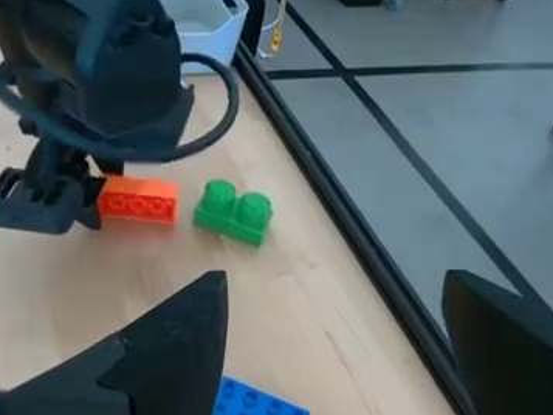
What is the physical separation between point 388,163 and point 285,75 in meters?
0.648

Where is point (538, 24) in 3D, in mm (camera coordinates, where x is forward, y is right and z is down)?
(3379, 1810, -1268)

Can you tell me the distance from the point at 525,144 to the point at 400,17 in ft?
3.702

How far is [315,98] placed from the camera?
2.162 meters

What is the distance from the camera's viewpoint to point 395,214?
69.35 inches

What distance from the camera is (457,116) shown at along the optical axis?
231.8 cm

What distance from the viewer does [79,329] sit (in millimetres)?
352

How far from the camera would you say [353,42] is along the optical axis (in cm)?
258.0

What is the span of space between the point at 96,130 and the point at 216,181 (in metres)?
0.184

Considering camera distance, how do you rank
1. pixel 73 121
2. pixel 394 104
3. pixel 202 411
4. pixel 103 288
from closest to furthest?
pixel 202 411 < pixel 73 121 < pixel 103 288 < pixel 394 104

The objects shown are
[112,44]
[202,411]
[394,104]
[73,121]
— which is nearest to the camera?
[202,411]

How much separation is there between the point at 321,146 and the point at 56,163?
1.659 meters

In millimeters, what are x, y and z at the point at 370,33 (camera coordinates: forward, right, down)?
(2697, 516, -948)

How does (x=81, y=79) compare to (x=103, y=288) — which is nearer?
(x=81, y=79)

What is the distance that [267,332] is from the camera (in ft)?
1.252

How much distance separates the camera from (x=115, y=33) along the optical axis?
22.9cm

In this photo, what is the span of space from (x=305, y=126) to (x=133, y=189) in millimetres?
1637

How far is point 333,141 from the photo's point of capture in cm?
197.6

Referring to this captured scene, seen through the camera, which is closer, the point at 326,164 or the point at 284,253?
the point at 284,253

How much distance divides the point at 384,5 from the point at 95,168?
2939 mm

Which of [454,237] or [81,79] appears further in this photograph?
[454,237]

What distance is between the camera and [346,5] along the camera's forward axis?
2.888 meters

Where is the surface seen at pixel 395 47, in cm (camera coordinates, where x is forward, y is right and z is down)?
(266.1, 64.2, -86.2)
